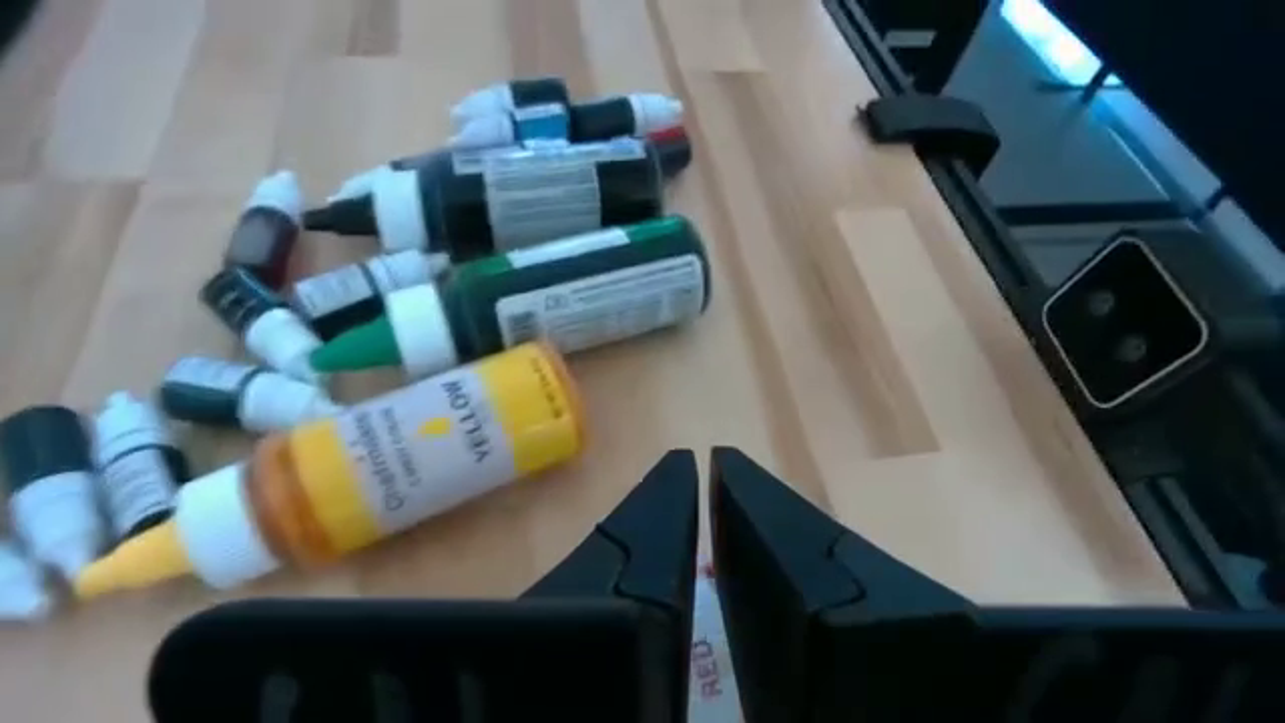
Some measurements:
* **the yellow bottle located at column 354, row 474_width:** 32 millimeters
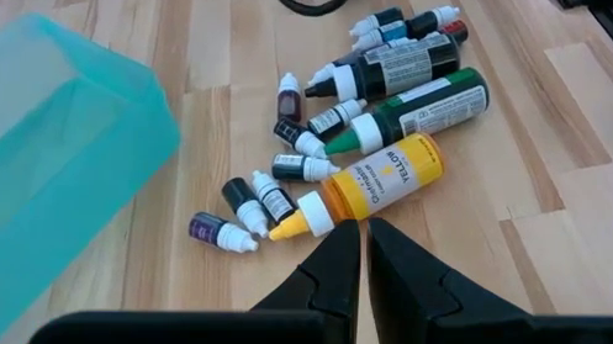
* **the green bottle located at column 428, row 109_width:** 28 millimeters
